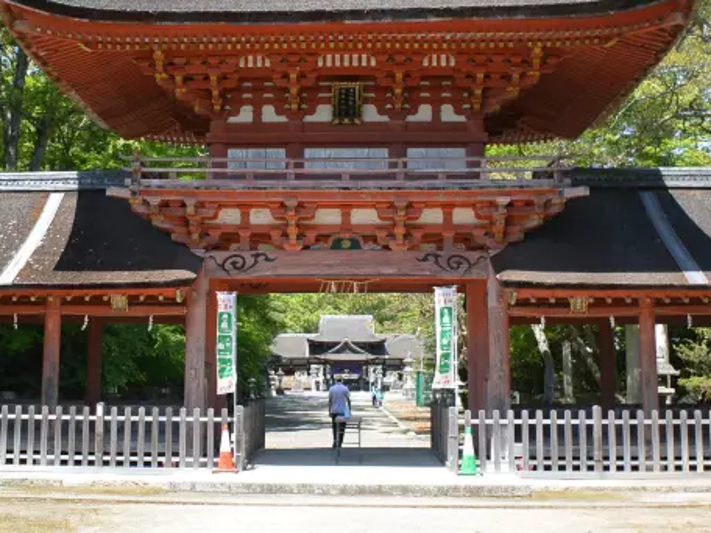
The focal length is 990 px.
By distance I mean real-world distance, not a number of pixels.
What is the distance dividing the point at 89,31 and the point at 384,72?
4627 millimetres

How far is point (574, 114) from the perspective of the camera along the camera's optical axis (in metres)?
18.8

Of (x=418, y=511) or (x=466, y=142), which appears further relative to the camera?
(x=466, y=142)

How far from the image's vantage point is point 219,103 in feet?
52.3

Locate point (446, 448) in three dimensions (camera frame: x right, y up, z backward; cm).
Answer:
(147, -295, -1663)

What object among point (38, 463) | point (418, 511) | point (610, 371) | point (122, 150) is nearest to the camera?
point (418, 511)

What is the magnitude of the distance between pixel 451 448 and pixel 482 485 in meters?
1.65

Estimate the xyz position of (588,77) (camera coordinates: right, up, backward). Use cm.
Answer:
(395, 324, -1704)

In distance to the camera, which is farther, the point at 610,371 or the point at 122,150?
the point at 122,150

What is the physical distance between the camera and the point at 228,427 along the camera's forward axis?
15906 millimetres

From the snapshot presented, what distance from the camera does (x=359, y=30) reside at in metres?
14.2

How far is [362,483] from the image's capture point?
564 inches

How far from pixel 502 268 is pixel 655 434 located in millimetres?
3242

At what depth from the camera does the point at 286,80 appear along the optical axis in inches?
620

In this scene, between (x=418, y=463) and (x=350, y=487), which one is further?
(x=418, y=463)

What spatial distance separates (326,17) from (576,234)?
557cm

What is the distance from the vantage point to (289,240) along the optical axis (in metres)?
15.7

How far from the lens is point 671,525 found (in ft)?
38.6

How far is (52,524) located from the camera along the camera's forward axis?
11393 mm

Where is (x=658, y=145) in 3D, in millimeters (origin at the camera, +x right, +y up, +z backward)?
(8291, 3354, -27797)

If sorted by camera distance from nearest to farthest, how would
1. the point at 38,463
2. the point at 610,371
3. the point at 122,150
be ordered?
the point at 38,463 → the point at 610,371 → the point at 122,150

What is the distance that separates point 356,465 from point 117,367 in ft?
32.1

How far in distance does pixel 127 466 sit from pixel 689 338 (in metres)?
19.7
